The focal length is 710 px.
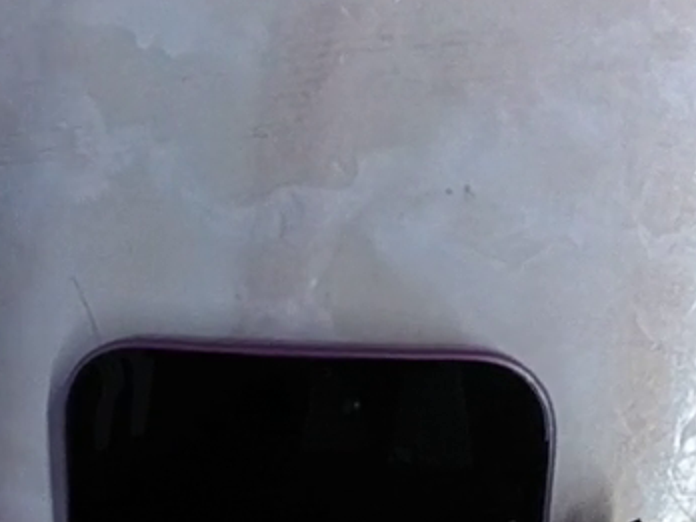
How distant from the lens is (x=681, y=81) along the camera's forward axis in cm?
10.4

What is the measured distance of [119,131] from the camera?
107 mm

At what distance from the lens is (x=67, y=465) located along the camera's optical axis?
104 millimetres

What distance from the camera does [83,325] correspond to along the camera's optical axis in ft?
0.35

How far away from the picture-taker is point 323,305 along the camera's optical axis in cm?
10.6

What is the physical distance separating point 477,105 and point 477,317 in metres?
0.03

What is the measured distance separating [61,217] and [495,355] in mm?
71

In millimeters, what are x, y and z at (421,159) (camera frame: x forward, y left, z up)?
(105, -11, 15)

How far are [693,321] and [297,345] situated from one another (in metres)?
0.06

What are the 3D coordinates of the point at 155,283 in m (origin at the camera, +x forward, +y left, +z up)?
(0.106, 0.030, -0.004)

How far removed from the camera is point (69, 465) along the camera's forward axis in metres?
0.10

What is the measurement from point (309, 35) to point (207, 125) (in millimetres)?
21

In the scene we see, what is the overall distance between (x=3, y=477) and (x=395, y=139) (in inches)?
3.38

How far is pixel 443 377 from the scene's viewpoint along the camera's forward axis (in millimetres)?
101

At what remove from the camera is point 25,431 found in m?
0.11

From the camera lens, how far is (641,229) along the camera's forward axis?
0.343 ft

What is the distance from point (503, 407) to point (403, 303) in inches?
0.85

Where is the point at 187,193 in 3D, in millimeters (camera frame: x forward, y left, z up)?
(106, 25, 10)
